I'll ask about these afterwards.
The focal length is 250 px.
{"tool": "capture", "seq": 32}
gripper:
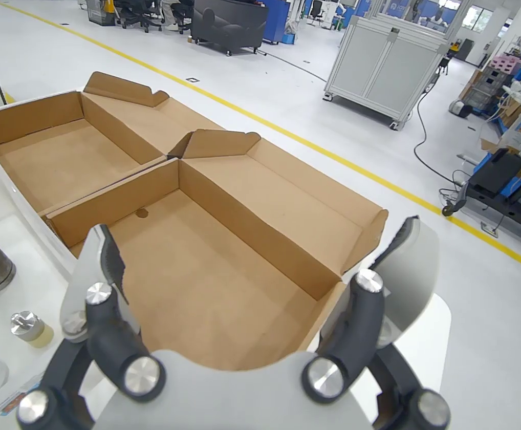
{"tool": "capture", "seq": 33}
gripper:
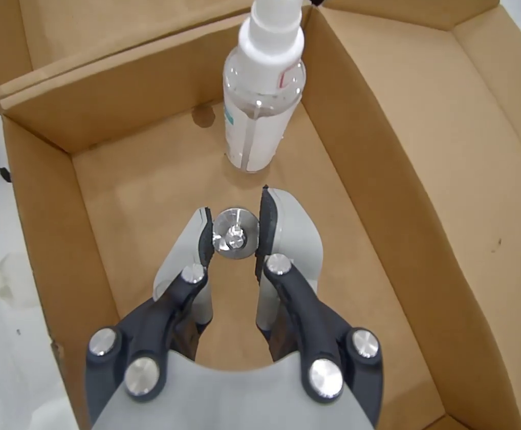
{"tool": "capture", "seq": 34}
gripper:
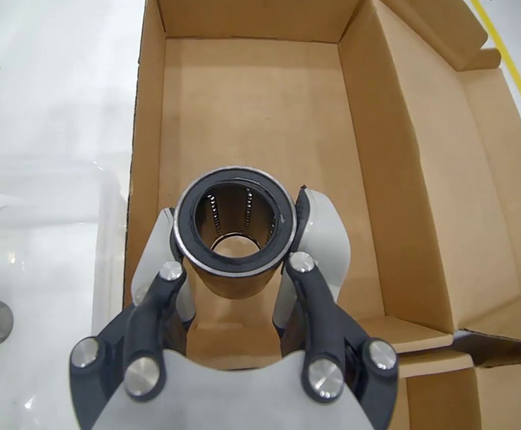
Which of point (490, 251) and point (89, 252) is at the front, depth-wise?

Point (89, 252)

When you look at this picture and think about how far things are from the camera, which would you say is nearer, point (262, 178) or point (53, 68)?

Point (262, 178)

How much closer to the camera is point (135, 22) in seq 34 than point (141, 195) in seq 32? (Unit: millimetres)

127 mm

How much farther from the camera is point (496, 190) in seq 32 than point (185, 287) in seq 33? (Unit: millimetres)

1527 mm

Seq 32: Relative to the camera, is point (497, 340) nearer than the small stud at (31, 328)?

No

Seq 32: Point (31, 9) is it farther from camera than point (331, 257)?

Yes

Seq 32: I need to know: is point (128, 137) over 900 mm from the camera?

No

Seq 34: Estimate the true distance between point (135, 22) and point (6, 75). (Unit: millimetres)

155 mm

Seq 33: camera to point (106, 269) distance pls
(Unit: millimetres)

180 mm

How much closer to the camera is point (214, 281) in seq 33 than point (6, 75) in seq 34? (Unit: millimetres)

42 mm

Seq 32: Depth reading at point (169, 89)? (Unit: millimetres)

2177 mm

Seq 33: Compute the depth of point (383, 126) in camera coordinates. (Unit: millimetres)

154 mm

